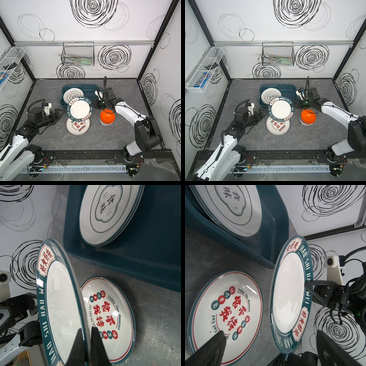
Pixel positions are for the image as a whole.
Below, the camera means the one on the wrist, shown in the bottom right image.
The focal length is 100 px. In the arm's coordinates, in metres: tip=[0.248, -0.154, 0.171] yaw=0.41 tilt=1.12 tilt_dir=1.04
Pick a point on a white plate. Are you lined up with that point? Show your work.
White plate: at (233, 205)
Where the gripper would land if lowered vertically: (194, 314)
Offset right in the picture ≈ 0.069 m
Offset up in the picture ≈ 0.226 m
Picture right, in the arm's axes = (cos(yaw), sin(yaw)) = (cos(0.41), sin(0.41)) = (0.917, 0.399)
Picture up, in the arm's axes = (-sin(yaw), cos(yaw)) = (-0.399, 0.917)
Move = offset right × picture right + offset up × picture up = 0.069 × (0.917, 0.399) + 0.226 × (-0.399, 0.917) = (-0.027, 0.235) m
New position = tip + move = (0.248, -0.154) + (-0.027, 0.235) = (0.221, 0.081) m
Length of the move = √((-0.027)² + 0.235²) = 0.237 m
Lined up (within 0.02 m)? 0.237 ≥ 0.02, so no
